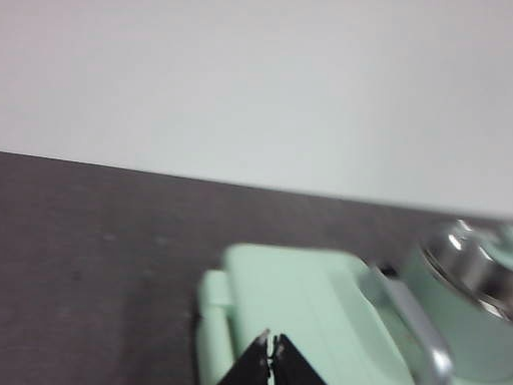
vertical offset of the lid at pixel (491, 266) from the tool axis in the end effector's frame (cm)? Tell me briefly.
Shift 11.0 centimeters down.
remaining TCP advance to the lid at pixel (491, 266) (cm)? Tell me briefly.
About 30.9 centimeters.
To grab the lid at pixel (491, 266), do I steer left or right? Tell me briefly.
The answer is right.
